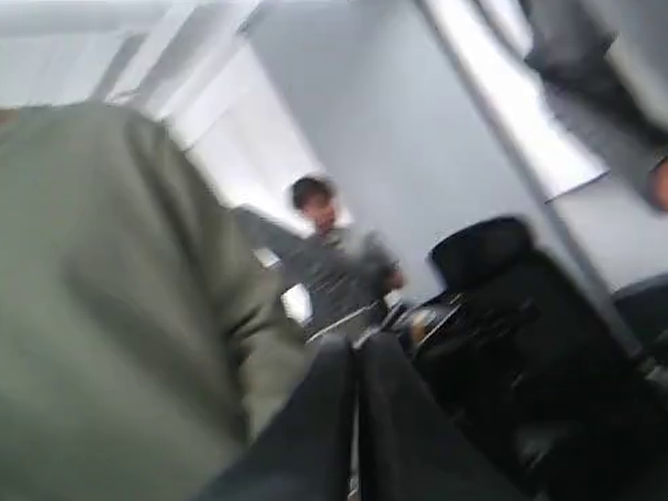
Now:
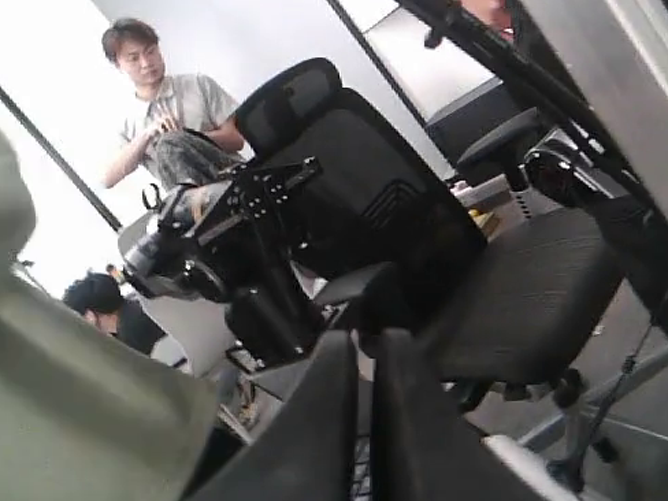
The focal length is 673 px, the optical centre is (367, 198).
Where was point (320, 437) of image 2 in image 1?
on the gripper
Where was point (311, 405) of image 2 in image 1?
on the gripper
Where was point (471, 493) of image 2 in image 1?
on the gripper
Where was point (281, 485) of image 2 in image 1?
on the gripper
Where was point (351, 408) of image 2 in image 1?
on the gripper
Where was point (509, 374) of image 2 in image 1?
out of view
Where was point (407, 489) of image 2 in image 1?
on the gripper
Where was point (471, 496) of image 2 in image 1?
on the gripper
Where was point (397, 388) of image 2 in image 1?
on the gripper
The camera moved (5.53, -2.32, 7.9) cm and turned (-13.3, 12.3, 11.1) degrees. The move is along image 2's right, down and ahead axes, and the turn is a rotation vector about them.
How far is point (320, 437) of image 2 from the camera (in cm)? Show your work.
Match in image 1: it moves with the camera, so can't triangulate
Depth by eye ≈ 8.1 cm
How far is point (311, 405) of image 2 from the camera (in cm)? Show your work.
Match in image 1: it moves with the camera, so can't triangulate
Depth by eye ≈ 8.9 cm
